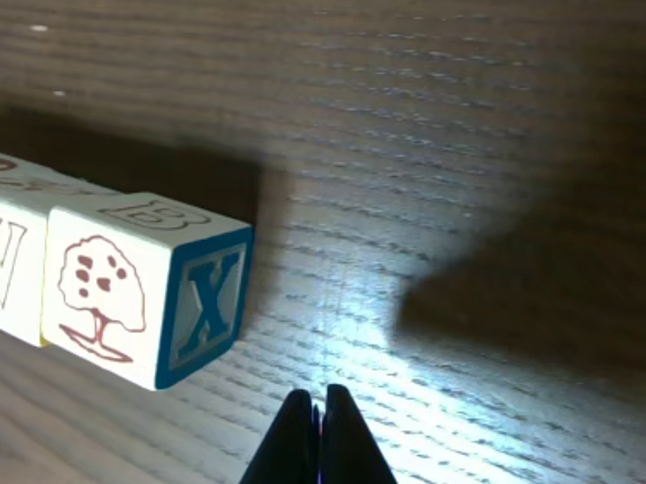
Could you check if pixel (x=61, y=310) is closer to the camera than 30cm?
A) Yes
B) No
A) Yes
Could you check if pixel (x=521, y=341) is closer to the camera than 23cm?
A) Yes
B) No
A) Yes
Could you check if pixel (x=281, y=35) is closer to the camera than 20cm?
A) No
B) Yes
B) Yes
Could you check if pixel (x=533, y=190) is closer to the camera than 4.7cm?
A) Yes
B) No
B) No
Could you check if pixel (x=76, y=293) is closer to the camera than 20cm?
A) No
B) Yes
B) Yes
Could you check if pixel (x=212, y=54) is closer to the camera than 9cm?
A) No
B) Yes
A) No
